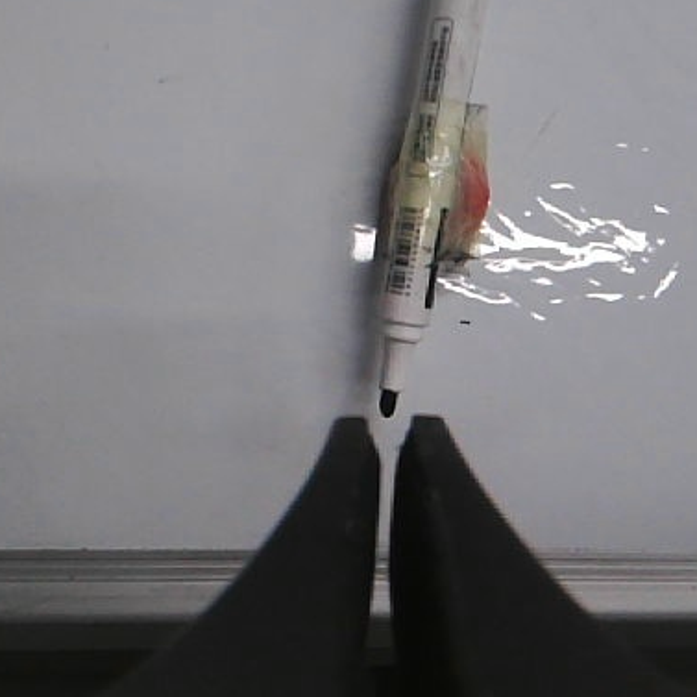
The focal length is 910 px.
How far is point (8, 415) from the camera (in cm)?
25.3
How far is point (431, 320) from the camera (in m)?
0.269
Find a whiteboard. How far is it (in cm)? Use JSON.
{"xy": [108, 48], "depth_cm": 25.7}
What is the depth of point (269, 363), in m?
0.263
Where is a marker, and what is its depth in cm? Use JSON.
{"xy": [429, 158], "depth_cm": 24.4}
